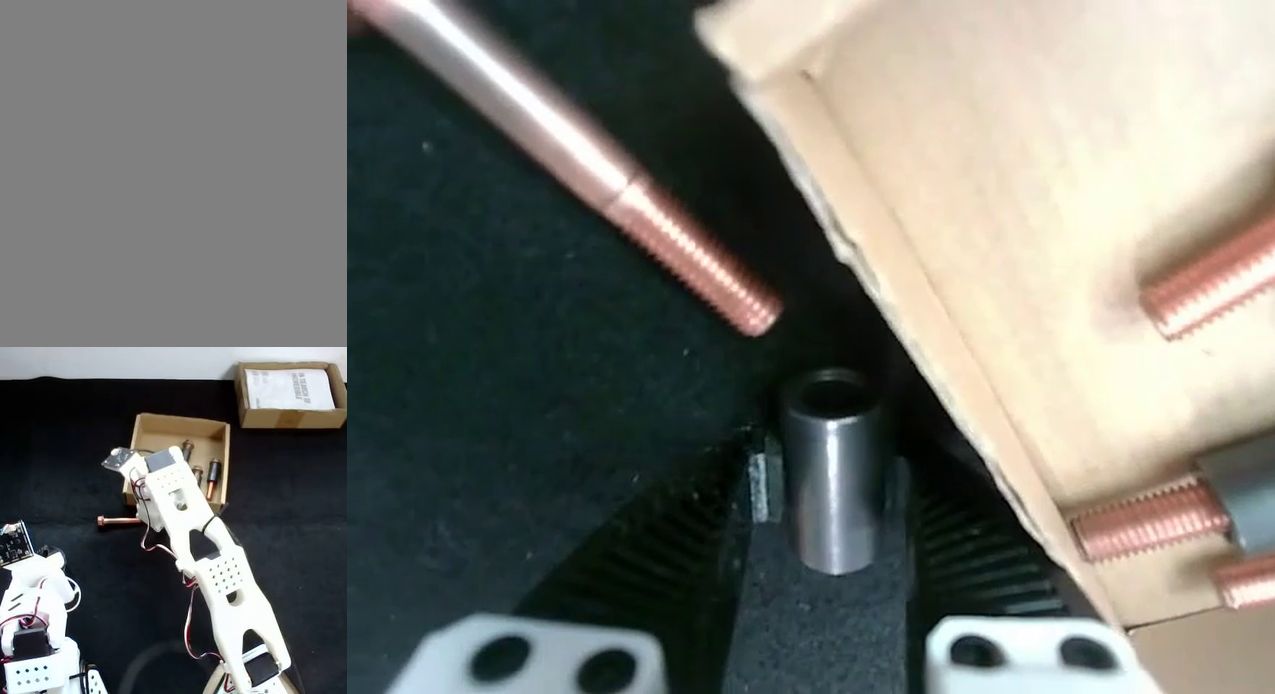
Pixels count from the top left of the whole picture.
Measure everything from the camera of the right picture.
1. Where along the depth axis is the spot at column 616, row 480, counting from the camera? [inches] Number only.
5.2
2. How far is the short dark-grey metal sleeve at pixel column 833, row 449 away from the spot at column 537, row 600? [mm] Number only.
50
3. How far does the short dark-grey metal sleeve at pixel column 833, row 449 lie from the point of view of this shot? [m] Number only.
0.111
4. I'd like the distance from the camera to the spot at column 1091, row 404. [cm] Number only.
12.3
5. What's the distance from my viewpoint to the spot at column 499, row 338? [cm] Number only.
12.0
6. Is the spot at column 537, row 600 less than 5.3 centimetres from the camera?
No
